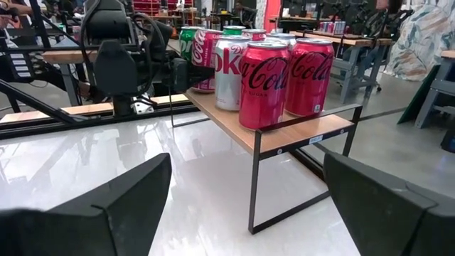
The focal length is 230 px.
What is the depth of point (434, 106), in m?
2.360
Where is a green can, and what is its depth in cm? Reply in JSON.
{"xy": [188, 30], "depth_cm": 51.4}
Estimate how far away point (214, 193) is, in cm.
44.3
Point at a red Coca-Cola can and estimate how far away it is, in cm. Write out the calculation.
Position in the image: (264, 60)
Endpoints: (242, 85), (285, 86)
Apparent size = sqrt((285 - 242)**2 + (86 - 85)**2) = 43 px
Real size ~ 5.9 cm
Distance from the camera = focal length * real size / apparent size = 230 * 5.9 / 43 = 31.6 cm
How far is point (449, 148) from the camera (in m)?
2.118
